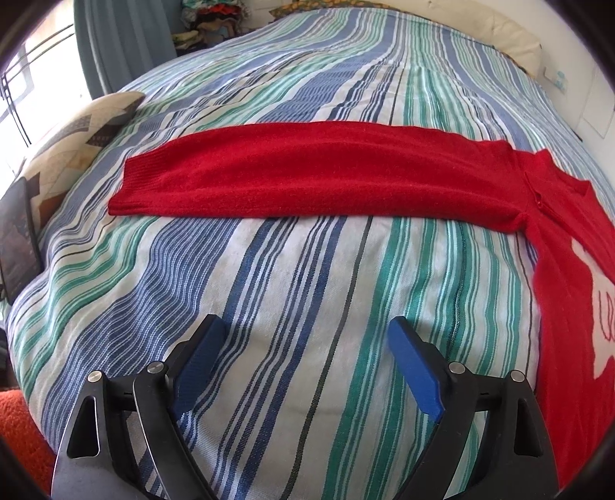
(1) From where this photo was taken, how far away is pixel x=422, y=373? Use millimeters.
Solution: Roughly 70mm
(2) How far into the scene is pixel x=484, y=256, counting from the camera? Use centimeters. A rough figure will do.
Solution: Roughly 12cm
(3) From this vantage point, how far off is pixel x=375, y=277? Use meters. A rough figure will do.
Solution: Roughly 0.12m
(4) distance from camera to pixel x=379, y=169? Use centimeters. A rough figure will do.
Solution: Roughly 14cm
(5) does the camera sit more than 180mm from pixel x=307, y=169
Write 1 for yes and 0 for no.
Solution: 0
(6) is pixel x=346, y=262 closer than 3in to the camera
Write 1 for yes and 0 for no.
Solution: 0
